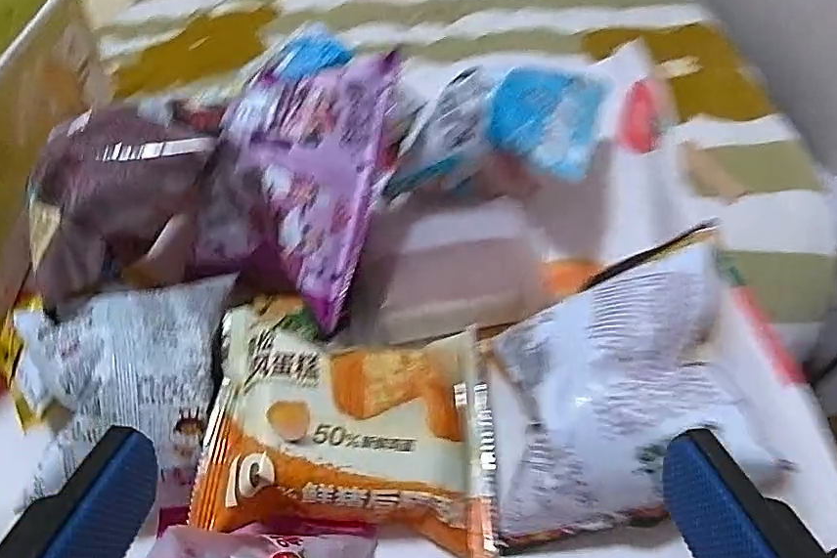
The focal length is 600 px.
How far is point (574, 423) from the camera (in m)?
0.199
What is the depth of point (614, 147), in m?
0.378
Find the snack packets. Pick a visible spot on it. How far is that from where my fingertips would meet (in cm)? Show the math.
Where the fingertips would meet: at (411, 430), depth ≈ 12.9 cm
Snack packets: at (342, 439), depth ≈ 21.8 cm
Forward = object depth - fingertip depth = 21.8 - 12.9 = 8.9 cm
Right of the fingertips ≈ -2.5 cm
Down from the fingertips ≈ 2.9 cm
Total distance = √(forward² + right² + down²) = √(8.9² + (-2.5)² + 2.9²) = 9.7 cm
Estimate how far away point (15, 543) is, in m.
0.073
